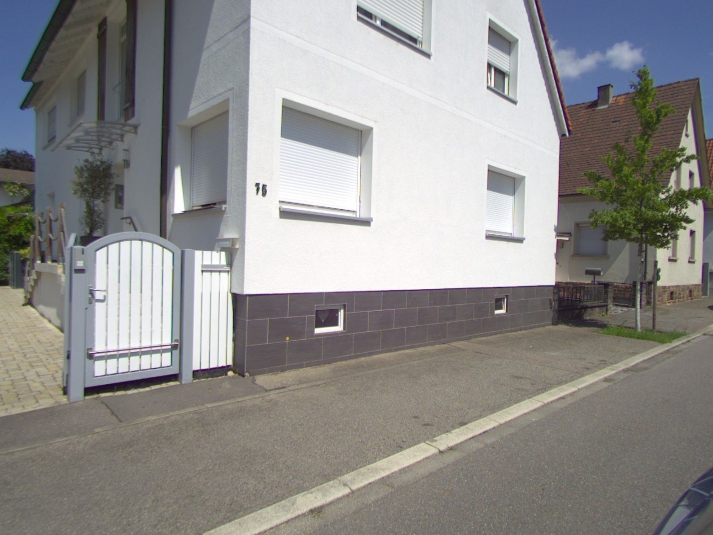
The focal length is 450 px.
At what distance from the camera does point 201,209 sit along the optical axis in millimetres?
6065

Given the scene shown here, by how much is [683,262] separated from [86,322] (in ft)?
77.1

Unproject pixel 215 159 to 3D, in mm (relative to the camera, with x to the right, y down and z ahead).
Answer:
(-2039, -1502, 6451)

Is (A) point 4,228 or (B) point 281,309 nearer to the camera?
(B) point 281,309

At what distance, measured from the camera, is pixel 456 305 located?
330 inches

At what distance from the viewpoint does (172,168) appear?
270 inches

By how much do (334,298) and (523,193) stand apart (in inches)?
236

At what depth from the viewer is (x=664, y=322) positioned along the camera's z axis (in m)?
13.0

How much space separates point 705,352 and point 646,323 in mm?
3894

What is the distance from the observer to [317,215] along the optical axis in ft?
19.9

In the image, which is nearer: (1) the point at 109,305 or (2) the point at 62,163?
(1) the point at 109,305

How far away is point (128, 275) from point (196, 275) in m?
0.74

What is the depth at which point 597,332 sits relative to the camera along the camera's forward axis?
10322 millimetres

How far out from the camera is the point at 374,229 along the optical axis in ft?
22.4

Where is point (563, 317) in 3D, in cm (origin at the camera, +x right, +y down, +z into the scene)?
(540, 124, 1205)

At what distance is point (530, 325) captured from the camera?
10484 millimetres

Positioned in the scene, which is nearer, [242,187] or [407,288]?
[242,187]

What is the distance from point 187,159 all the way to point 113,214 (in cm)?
344

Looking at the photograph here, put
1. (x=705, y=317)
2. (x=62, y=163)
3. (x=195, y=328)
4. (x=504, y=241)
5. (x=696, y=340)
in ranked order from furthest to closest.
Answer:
(x=705, y=317), (x=62, y=163), (x=696, y=340), (x=504, y=241), (x=195, y=328)

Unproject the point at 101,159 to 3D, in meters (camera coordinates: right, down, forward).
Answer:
(-5.17, -2.10, 8.96)

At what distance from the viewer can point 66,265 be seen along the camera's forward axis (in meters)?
4.22

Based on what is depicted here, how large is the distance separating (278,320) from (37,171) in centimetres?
1472

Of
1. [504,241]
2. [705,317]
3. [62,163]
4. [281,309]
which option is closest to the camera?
[281,309]
